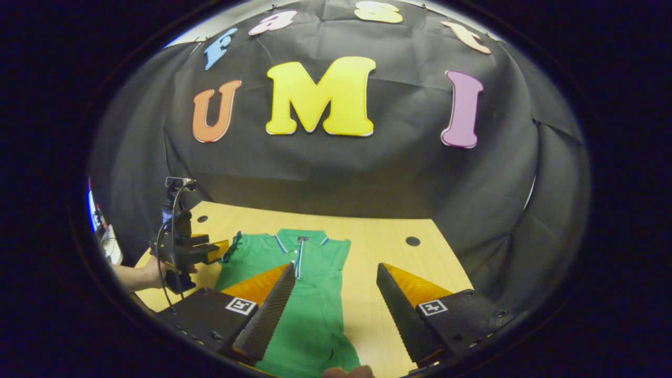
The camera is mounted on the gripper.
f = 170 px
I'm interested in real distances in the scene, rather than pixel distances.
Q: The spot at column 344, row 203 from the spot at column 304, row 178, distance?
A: 0.178 m.
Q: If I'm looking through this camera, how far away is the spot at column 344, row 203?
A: 0.610 m.
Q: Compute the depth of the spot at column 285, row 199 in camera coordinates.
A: 0.620 m.
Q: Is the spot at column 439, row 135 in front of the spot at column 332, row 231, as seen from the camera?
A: Yes.
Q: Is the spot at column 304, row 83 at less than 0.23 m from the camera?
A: No.
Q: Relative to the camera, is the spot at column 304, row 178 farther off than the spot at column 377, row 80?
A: Yes.
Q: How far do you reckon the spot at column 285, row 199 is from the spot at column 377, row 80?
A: 0.567 m.
